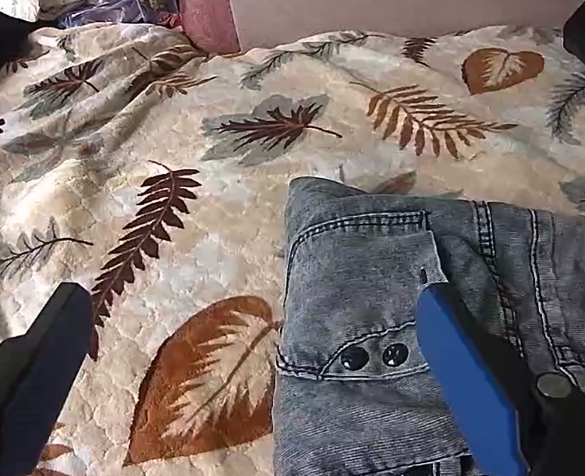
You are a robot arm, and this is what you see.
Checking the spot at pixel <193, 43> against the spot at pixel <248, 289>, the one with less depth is the spot at pixel <248, 289>.
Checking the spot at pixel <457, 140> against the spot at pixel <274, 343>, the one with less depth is the spot at pixel <274, 343>.
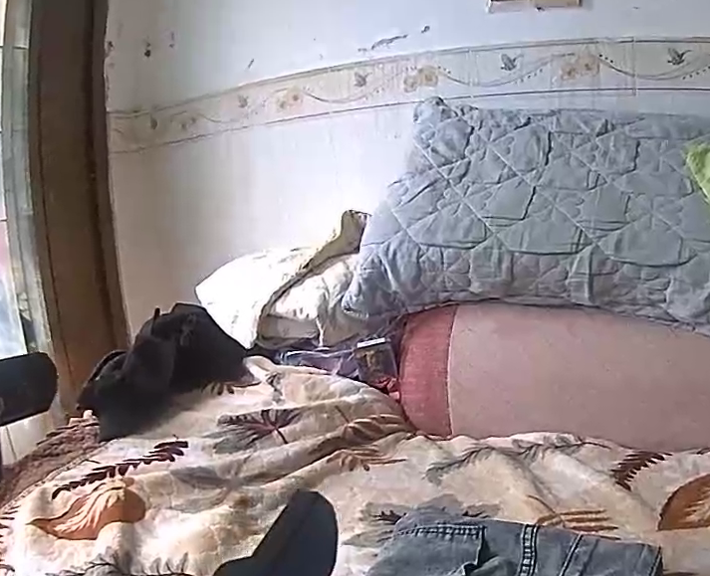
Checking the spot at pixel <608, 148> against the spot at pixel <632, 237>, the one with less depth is the spot at pixel <632, 237>.
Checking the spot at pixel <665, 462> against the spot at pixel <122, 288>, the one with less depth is the spot at pixel <665, 462>.
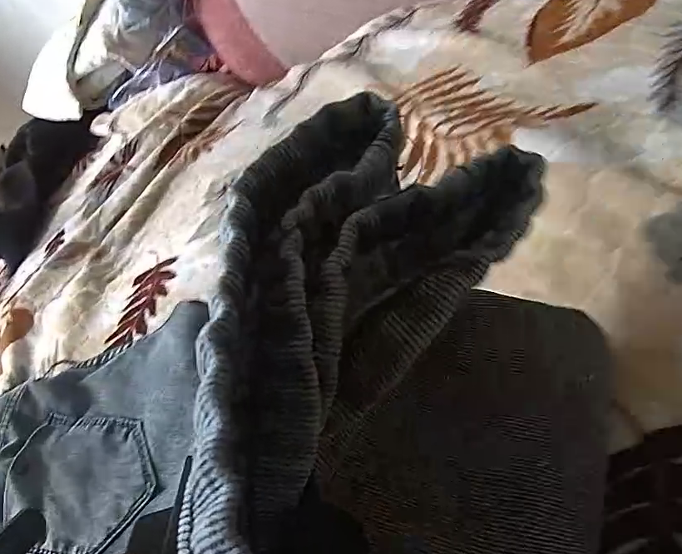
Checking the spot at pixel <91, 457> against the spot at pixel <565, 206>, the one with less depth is the spot at pixel <565, 206>.
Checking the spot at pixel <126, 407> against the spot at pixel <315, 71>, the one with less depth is the spot at pixel <126, 407>.
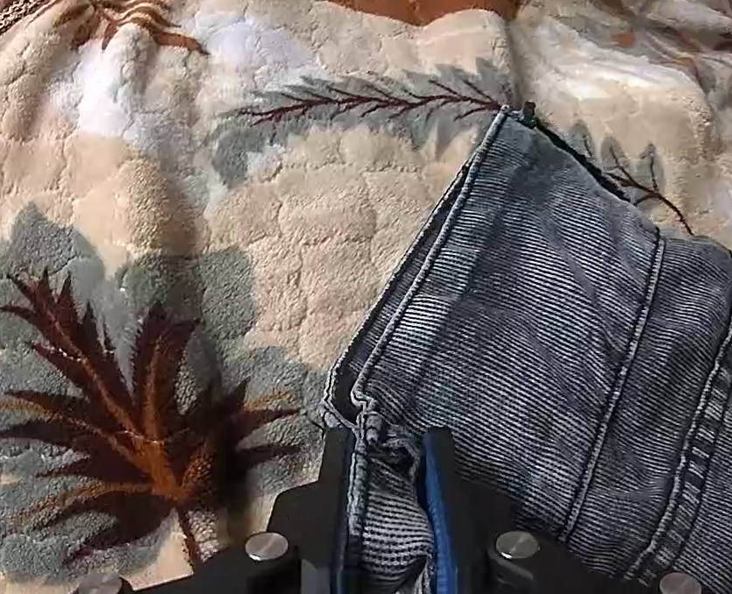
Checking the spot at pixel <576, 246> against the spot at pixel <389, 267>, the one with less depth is the spot at pixel <576, 246>.
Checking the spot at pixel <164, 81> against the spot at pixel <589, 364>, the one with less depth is the spot at pixel <589, 364>.
